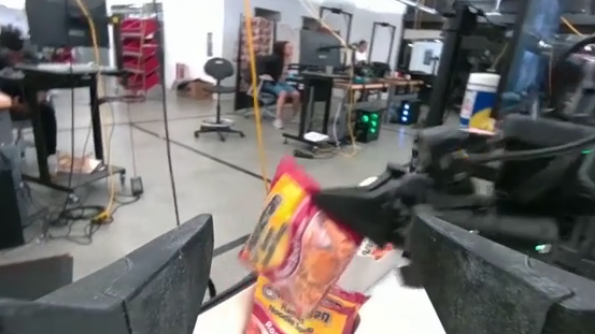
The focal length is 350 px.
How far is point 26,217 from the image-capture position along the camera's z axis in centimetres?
206.1

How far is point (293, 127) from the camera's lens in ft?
17.048

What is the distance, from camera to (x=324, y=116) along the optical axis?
4.704 metres

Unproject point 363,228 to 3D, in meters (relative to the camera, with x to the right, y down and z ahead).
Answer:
(0.059, 0.056, 0.319)

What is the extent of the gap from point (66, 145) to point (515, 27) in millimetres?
3550

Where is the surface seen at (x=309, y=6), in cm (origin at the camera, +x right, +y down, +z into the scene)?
(17.9, -250.6, 547.5)

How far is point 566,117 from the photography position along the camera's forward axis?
377mm

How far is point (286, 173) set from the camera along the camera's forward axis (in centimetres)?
36.0

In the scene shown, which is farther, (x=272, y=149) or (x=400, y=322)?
(x=272, y=149)

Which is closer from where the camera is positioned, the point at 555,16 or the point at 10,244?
the point at 555,16

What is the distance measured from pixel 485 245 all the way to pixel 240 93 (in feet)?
20.082

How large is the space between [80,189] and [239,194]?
4.163ft

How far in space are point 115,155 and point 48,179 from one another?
3.375ft

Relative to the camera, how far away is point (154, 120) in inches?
200.81

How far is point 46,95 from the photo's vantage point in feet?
8.683

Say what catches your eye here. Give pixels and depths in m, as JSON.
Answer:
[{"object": "red packet", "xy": [296, 259], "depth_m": 0.342}]

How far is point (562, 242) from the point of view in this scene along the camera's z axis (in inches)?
11.80

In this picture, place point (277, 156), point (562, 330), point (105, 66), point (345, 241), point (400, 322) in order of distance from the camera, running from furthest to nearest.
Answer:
1. point (277, 156)
2. point (105, 66)
3. point (400, 322)
4. point (345, 241)
5. point (562, 330)
